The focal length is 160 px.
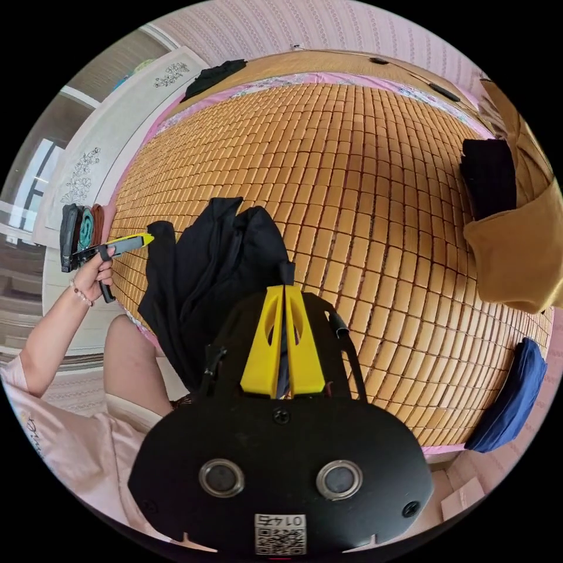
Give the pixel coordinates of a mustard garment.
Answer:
(516, 246)

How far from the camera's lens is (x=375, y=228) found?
0.641 ft

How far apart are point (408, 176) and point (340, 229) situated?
16.5cm

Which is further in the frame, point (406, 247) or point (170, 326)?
point (170, 326)

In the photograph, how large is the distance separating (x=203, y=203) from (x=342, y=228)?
0.274 metres

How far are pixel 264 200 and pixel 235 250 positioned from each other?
99 millimetres

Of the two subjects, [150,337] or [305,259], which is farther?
[150,337]

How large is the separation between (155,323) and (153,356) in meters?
0.240

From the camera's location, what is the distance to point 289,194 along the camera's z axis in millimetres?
238

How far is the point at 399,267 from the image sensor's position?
7.19 inches

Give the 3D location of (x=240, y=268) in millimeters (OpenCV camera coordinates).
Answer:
(-60, -28, 236)

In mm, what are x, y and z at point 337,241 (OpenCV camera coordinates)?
(77, -61, 209)

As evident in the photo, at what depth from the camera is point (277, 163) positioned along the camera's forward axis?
0.253 meters

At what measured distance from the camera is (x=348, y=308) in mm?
198

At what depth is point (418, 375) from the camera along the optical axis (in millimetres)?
159

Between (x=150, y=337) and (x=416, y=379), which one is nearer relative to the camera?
(x=416, y=379)

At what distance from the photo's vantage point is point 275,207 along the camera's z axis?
24.2 cm

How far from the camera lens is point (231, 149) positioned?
29.3cm
